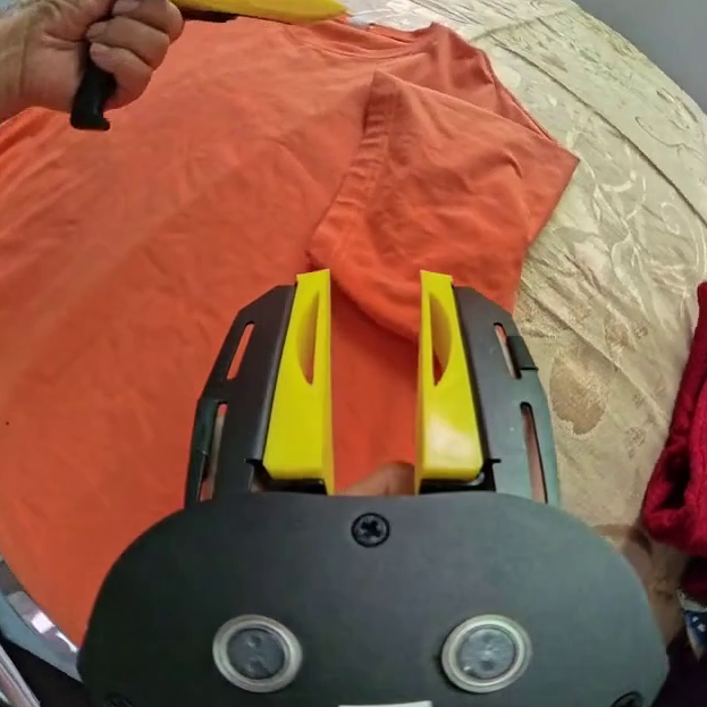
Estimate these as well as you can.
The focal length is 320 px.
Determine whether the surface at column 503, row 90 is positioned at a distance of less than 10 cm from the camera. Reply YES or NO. NO
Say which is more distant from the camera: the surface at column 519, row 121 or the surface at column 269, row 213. The surface at column 519, row 121
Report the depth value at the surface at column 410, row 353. 22.2 cm
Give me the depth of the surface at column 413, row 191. 23.4 cm
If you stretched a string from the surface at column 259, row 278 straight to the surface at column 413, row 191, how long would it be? 14.2 cm
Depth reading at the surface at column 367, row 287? 22.0 cm
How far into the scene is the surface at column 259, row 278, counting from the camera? 22.1 cm
